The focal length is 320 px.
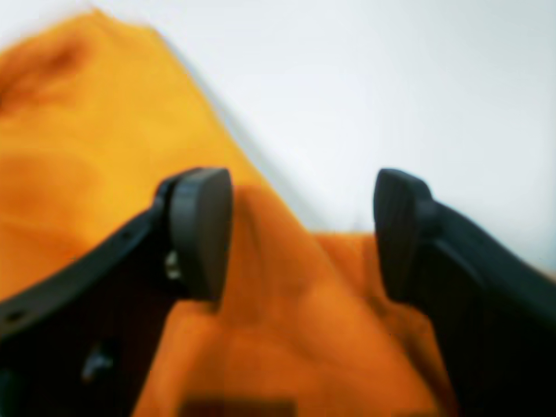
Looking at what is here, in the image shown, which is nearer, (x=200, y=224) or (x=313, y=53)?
(x=200, y=224)

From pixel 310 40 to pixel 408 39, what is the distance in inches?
2.02

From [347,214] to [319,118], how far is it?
5.2cm

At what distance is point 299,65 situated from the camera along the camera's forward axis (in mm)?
170

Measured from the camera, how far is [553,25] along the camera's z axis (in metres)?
0.13

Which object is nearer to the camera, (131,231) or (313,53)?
(131,231)

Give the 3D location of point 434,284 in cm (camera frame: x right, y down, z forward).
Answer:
(3.8, 1.9, 7.5)

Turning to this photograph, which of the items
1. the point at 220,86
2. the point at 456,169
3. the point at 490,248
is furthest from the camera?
the point at 220,86

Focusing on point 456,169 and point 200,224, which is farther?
point 456,169

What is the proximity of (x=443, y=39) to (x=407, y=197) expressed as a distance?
0.11 m

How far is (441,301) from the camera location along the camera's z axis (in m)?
0.07

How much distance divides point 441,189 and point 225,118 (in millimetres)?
116

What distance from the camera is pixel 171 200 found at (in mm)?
87

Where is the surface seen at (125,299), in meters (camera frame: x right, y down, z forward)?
(-0.034, 0.020, 0.073)

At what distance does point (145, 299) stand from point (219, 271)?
0.03 metres

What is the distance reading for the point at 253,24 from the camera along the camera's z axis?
7.38 inches

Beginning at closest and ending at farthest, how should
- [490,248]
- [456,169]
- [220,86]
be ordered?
1. [490,248]
2. [456,169]
3. [220,86]

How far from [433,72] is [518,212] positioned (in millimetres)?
73

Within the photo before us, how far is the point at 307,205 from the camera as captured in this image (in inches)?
5.82

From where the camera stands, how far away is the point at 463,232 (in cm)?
7.2

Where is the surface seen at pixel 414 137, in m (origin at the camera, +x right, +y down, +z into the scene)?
(0.061, -0.032, 0.138)

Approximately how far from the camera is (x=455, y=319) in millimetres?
68

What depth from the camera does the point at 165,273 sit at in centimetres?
8.9
